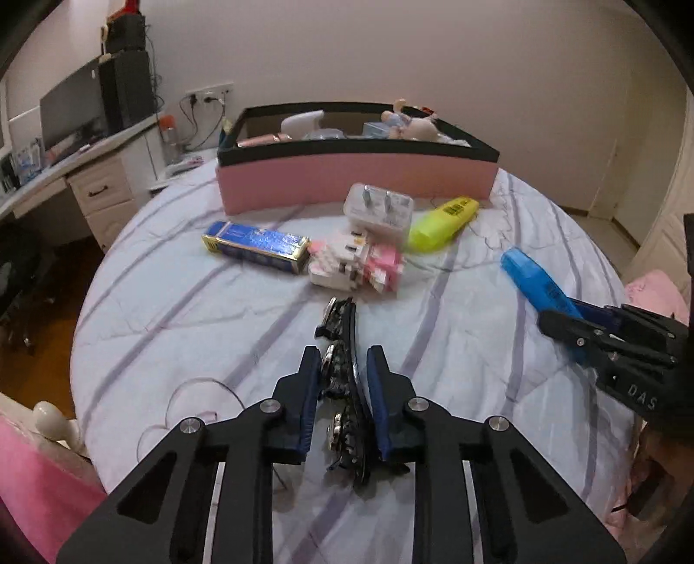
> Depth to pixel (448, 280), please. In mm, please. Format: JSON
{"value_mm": 167}
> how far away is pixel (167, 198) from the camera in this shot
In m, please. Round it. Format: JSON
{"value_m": 0.23}
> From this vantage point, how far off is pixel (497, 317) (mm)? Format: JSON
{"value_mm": 145}
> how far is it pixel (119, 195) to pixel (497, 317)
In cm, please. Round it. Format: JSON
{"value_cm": 116}
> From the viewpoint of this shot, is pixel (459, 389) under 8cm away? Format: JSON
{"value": false}
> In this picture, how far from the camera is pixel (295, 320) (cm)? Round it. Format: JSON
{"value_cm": 14}
